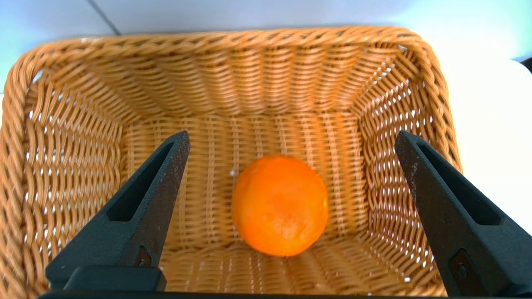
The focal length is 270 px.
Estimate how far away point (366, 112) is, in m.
0.249
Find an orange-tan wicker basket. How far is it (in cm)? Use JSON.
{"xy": [307, 94], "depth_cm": 23.8}
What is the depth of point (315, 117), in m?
0.260
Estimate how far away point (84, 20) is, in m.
0.168
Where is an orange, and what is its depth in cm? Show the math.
Pixel: (279, 212)
Endpoints: (279, 155), (279, 256)
Size in pixels = 256 − 155 = 101 px
Physical size ≈ 6.8 cm
Depth = focal length × physical size ÷ size in pixels = 270 × 6.8 ÷ 101 = 18.2 cm
